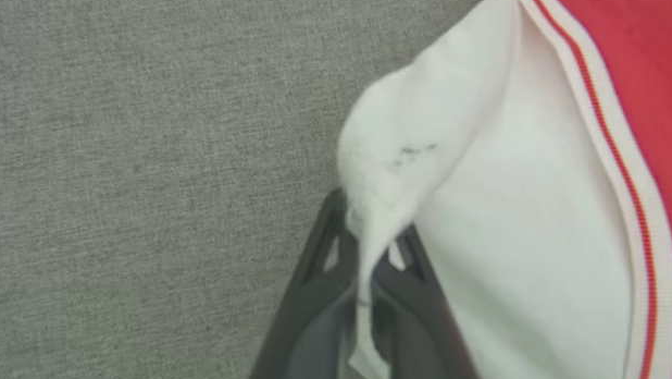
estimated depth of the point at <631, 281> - 13.7 cm.
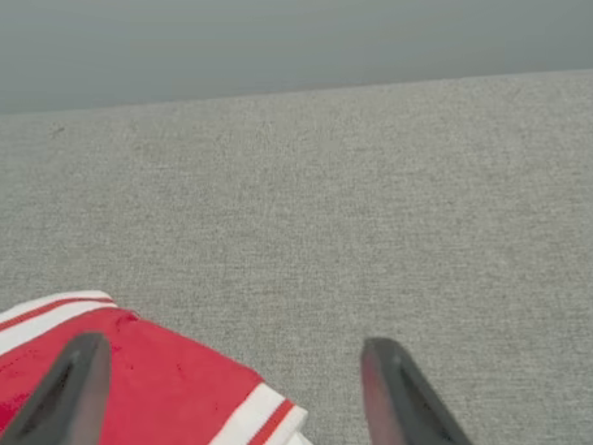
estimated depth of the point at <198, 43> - 57.2 cm.
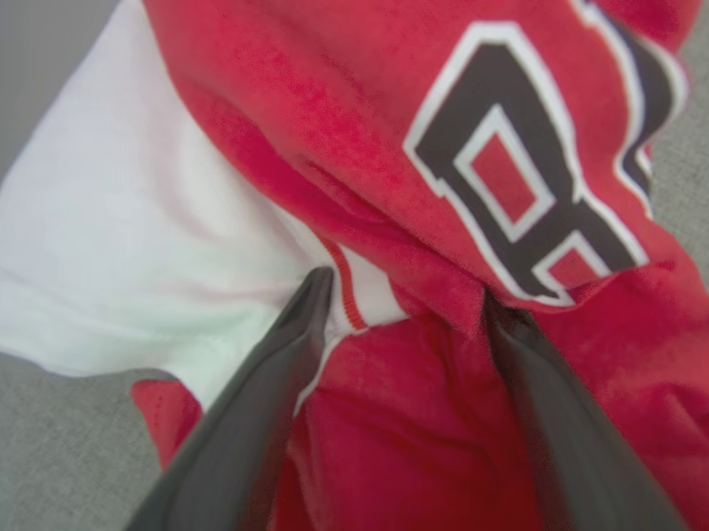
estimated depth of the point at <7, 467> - 12.8 cm.
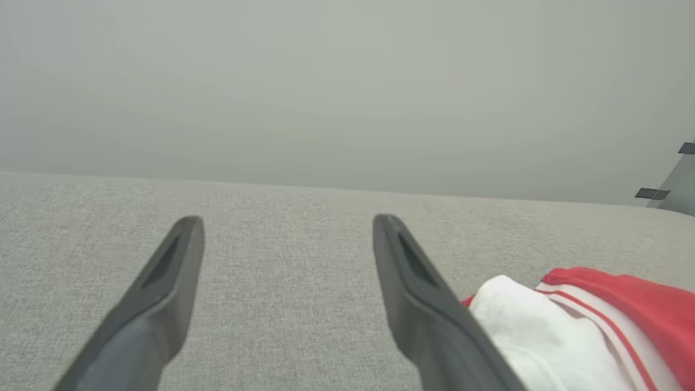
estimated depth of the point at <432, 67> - 61.5 cm.
